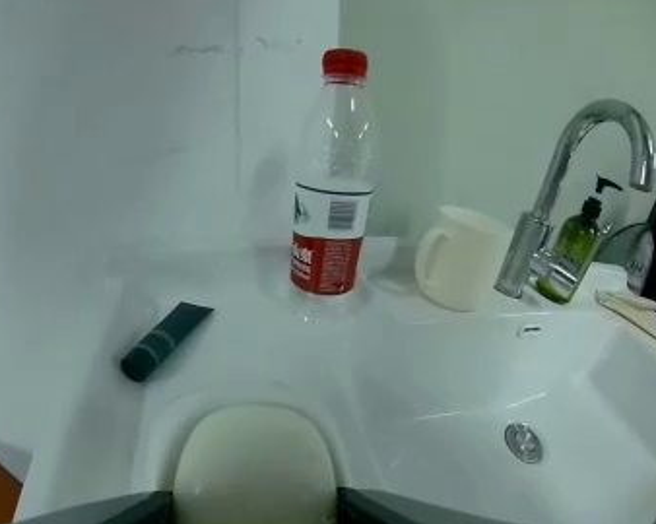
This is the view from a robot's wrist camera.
[request] Who's closer to the camera, the dark tube @ (164, 342) or the white mug @ (462, 257)?
[reply] The dark tube.
[request] I'm wondering how far the white mug @ (462, 257) is from the dark tube @ (164, 342). [cm]
[reply] 30 centimetres.
[request] Tell me the distance between the camera and the red-capped bottle @ (334, 179). [cm]
[reply] 24 centimetres.
[request] For the log: distance between the red-capped bottle @ (334, 179) and the spot at pixel (363, 162), in cm?
[reply] 3 centimetres.
[request] Say the depth of the spot at pixel (451, 259). [cm]
[reply] 32 centimetres.
